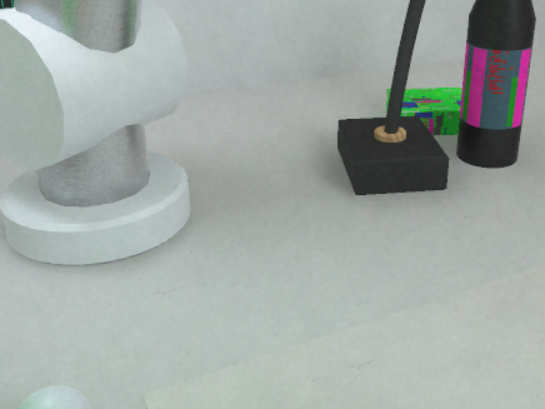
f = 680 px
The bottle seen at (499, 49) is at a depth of 0.579 metres.
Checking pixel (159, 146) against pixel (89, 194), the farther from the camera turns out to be pixel (159, 146).
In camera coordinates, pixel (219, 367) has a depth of 0.409 metres.
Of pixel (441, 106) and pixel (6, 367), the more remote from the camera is pixel (441, 106).
